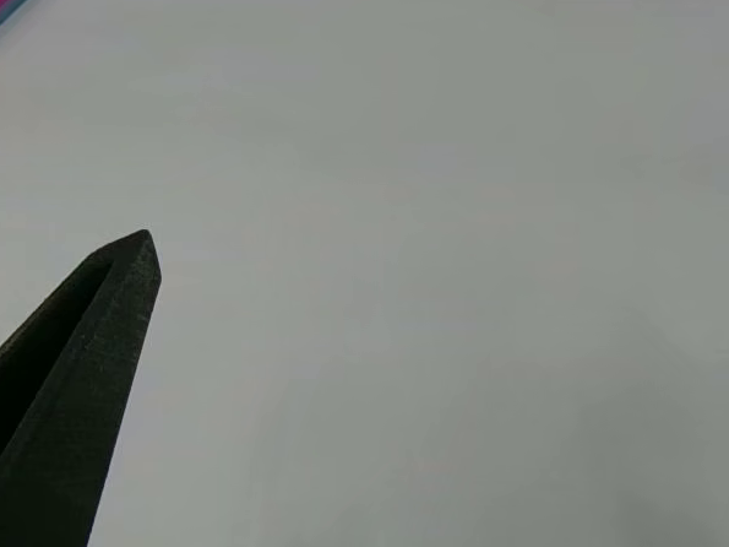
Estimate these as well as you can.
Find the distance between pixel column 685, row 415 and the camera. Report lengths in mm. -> 271 mm
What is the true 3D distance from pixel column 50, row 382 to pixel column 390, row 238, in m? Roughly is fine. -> 0.25 m
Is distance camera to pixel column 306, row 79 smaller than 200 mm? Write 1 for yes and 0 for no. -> 0
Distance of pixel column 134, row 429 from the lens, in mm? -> 273 mm
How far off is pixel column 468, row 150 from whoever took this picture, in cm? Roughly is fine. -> 39 cm
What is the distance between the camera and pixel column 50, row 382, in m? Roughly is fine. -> 0.09 m
